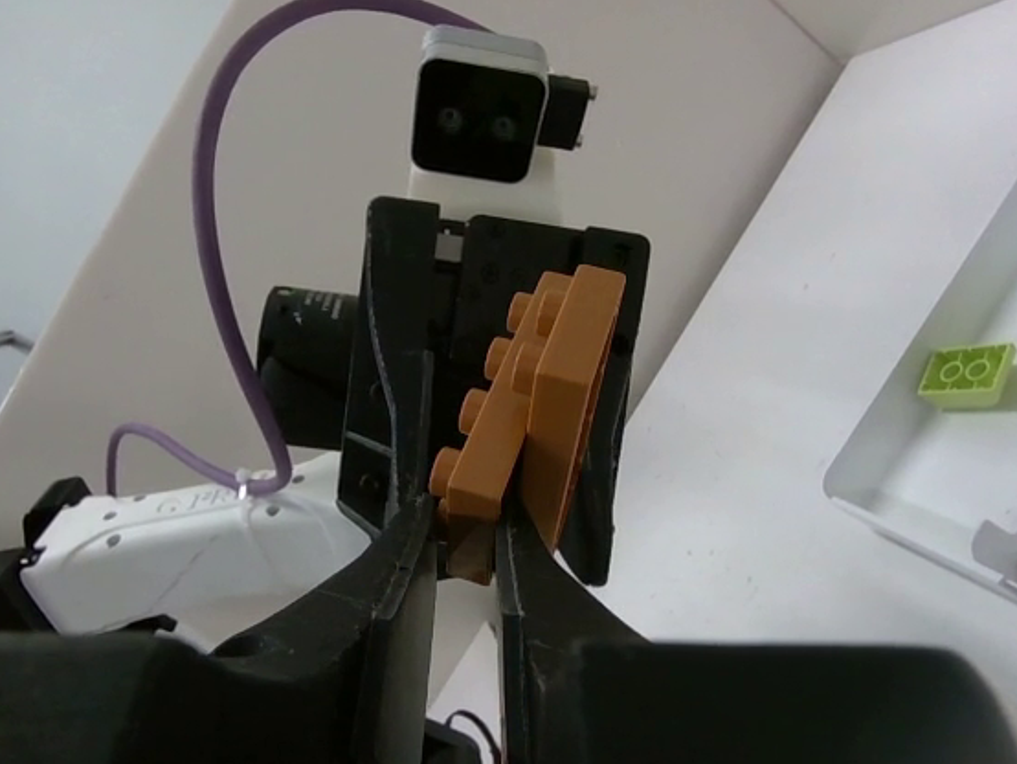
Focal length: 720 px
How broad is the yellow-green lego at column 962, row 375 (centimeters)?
4.8 cm
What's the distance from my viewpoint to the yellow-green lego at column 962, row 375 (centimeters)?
42.5 cm
